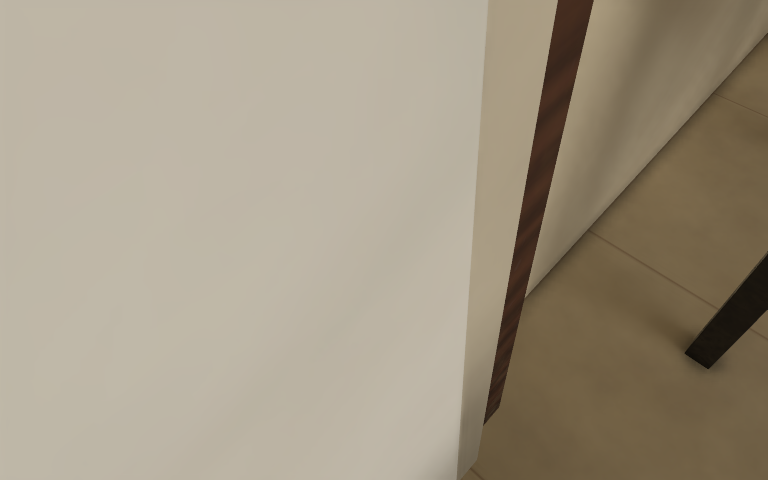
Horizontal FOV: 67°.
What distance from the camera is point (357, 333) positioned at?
147 mm

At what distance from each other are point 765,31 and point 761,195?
596 mm

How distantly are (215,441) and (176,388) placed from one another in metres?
0.027

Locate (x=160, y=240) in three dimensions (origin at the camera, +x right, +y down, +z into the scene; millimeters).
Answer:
(-31, 0, 80)

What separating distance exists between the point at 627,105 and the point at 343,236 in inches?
41.15

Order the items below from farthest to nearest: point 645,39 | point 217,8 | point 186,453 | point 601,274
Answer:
point 601,274 > point 645,39 > point 186,453 > point 217,8

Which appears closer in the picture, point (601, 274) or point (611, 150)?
point (611, 150)

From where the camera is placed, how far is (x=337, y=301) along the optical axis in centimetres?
12.9

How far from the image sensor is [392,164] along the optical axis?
0.374 feet

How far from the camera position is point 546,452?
109.6 cm

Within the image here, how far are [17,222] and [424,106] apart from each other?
0.071 metres

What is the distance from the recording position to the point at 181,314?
92 mm

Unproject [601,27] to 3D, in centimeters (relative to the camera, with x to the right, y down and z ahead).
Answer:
(27.8, -27.2, 74.3)

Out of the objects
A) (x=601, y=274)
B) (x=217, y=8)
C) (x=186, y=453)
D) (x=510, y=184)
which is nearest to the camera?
(x=217, y=8)

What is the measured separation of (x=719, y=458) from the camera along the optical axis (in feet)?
3.491

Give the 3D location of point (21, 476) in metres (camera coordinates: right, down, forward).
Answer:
(-0.053, 0.035, 0.085)

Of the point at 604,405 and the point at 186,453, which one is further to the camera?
the point at 604,405

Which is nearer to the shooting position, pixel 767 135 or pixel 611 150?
pixel 611 150

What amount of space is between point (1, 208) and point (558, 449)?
3.841 feet

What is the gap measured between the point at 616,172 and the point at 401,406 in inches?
46.37

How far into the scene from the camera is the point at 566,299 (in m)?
1.271

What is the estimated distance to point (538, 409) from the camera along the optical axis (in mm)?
1143

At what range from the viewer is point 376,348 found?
16.3 cm
